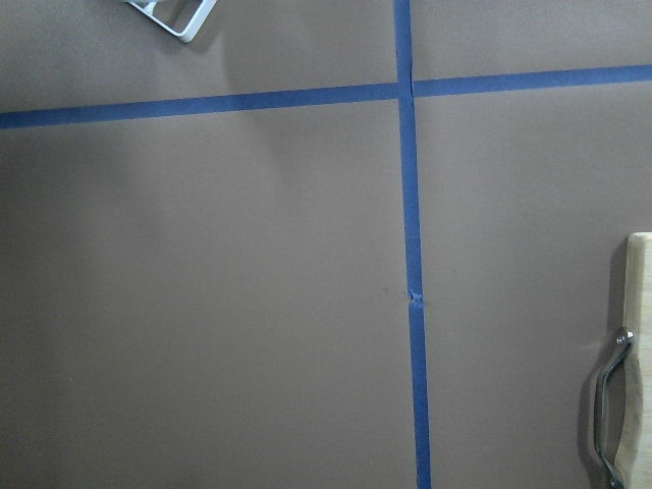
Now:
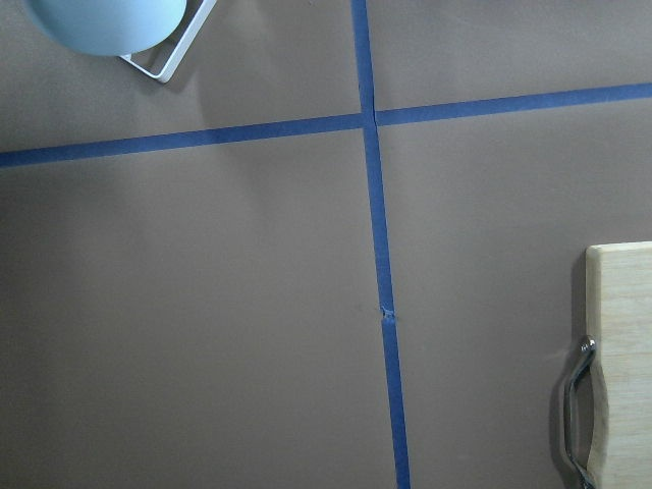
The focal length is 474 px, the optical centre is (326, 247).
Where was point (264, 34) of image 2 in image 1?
out of view
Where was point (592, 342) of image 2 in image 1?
[630, 335]
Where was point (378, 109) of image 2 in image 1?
[415, 79]
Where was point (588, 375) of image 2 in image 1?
[621, 368]
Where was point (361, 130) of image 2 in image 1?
[396, 101]
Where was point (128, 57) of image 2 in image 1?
[150, 12]
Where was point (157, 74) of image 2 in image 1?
[180, 32]
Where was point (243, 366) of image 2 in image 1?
[262, 347]
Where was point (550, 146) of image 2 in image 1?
[597, 125]
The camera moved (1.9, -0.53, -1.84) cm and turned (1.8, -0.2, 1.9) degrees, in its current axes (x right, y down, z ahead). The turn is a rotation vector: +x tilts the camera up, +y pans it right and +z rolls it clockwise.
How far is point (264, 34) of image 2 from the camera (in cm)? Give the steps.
In image 1: out of view, so can't triangulate
Depth ≈ 31.3 cm
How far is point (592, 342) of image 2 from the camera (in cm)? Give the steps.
In image 1: (630, 335)
Lens distortion: small
Corrected for the turn = (630, 335) rotated by (-1.8, 0.2, -1.9) degrees = (637, 340)
Parallax in x = 637 − 592 = 45 px
Pixels from centre = 637 − 326 = 311 px
Depth = (focal length × move right − pixels from centre × move ahead) ÷ parallax = (474 × 1.9 − 311 × (-1.84)) ÷ 45 = (900.6 − (-572.24)) ÷ 45 = 1472.84 ÷ 45 = 32.7 cm
